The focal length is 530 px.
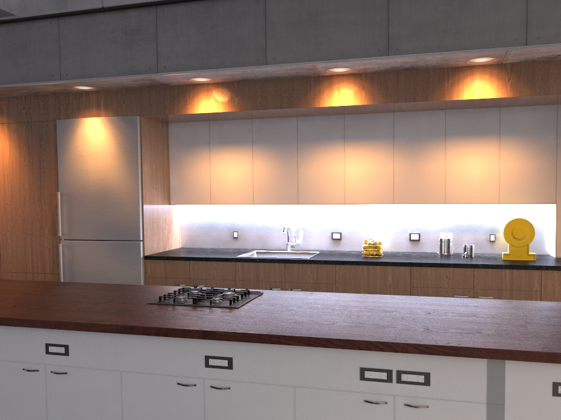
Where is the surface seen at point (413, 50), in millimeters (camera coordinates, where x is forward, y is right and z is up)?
(4106, 1021, 1228)

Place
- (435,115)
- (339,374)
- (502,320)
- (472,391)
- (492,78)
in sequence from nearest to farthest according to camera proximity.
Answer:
(472,391) < (339,374) < (502,320) < (492,78) < (435,115)

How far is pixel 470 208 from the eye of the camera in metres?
5.23

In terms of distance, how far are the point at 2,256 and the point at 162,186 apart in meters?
1.93

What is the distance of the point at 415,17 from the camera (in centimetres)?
409

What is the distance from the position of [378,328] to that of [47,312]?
6.52ft

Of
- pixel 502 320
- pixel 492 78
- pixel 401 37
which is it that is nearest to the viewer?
pixel 502 320

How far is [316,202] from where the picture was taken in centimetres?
543

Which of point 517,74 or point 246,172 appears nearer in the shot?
point 517,74

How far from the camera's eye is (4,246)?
589 cm

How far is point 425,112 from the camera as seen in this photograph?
5.09m

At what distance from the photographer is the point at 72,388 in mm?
3181

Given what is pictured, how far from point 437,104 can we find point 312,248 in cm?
198

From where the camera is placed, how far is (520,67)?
14.2ft

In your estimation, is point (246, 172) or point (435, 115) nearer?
point (435, 115)

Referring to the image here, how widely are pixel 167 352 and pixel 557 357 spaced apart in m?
1.97

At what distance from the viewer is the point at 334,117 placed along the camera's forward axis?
5346 millimetres

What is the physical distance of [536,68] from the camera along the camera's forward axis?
14.1ft

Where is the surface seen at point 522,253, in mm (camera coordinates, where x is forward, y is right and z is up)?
(4684, 2151, -383)

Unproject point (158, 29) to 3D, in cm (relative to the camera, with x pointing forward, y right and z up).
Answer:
(472, -106, 157)

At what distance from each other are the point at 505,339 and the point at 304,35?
2.87 m

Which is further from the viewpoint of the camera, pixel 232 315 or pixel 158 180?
pixel 158 180

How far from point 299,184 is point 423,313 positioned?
262 cm
